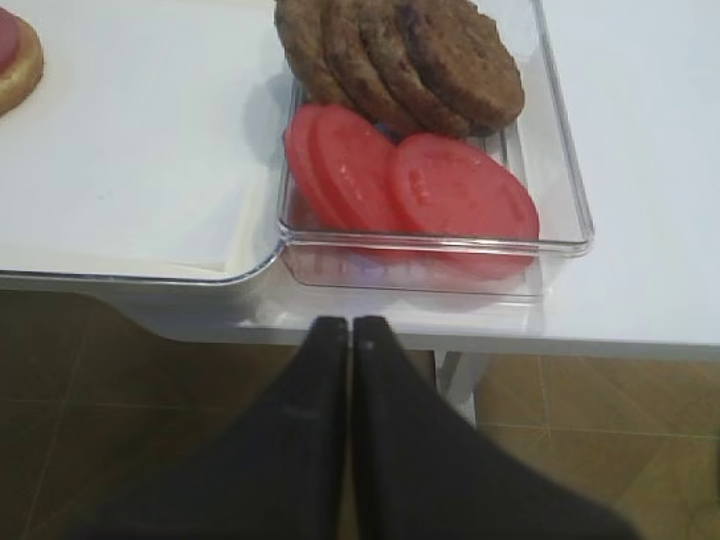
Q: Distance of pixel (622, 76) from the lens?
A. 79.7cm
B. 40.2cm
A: B.
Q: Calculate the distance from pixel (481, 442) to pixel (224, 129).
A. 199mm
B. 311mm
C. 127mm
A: B.
